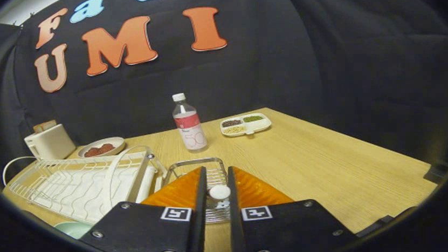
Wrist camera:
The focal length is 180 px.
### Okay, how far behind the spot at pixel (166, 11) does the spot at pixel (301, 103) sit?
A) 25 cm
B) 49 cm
A)

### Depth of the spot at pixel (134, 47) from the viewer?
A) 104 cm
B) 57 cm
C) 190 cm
B)

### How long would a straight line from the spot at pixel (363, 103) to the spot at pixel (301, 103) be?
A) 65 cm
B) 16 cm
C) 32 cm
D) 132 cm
C)

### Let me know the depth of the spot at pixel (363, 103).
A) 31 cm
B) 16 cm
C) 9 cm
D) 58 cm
D)

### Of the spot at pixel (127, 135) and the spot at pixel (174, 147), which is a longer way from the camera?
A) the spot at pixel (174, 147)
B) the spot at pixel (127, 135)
B)

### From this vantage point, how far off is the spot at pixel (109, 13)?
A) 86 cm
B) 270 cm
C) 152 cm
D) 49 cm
D)

